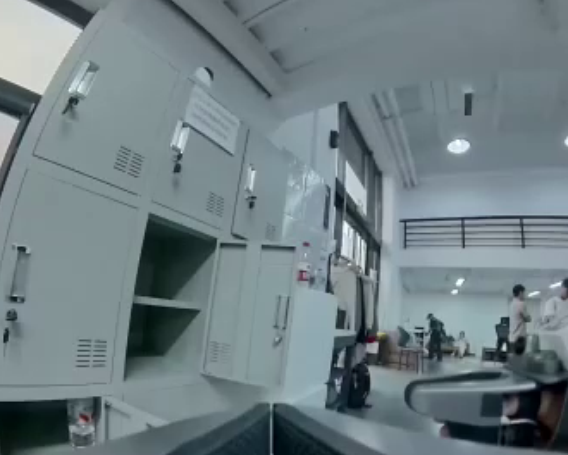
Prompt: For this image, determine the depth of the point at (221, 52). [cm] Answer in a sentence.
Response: It's 158 cm away.

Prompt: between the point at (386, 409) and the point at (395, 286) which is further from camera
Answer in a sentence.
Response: The point at (395, 286) is further.

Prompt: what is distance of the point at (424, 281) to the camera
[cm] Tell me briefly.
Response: Somewhere near 598 cm.

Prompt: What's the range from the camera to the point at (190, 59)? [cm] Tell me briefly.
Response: Looks like 135 cm.

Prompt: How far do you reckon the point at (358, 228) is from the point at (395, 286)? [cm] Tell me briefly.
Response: About 196 cm apart.

